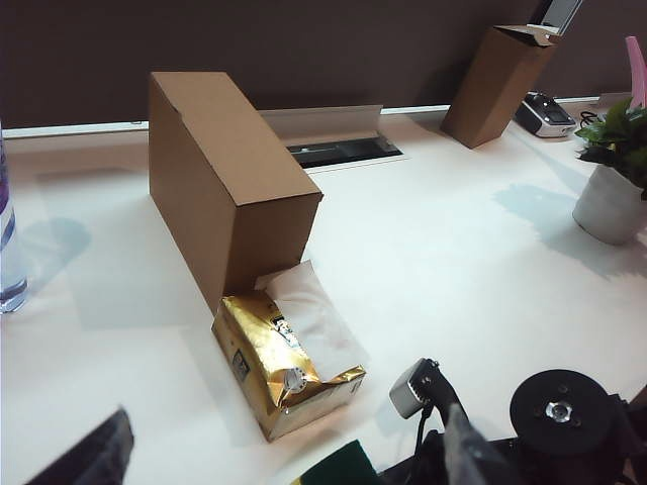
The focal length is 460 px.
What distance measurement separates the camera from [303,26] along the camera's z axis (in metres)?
0.746

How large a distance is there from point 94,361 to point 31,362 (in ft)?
0.170

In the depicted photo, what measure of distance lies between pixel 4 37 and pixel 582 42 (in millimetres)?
1414

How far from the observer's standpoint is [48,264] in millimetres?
502

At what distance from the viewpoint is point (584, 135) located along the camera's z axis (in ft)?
2.813

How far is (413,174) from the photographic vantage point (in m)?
0.892

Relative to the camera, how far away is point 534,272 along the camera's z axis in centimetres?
76.7

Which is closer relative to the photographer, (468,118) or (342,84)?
(342,84)

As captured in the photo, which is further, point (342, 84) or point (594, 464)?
point (342, 84)

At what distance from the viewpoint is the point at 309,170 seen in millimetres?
795

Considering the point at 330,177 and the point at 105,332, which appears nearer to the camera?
the point at 105,332

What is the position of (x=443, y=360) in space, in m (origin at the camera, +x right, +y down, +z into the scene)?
(0.137, 0.144, 0.568)

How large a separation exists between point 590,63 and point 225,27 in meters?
1.268

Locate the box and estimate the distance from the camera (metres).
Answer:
(228,183), 0.413 metres

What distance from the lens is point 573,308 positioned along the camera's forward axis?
726 millimetres

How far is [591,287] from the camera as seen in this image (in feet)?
2.580

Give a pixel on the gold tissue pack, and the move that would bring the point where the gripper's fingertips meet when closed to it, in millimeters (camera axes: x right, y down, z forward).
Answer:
(286,365), offset (-33, 74, 328)

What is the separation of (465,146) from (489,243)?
353mm

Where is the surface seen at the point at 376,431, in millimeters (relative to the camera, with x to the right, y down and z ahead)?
(45, 193, 471)
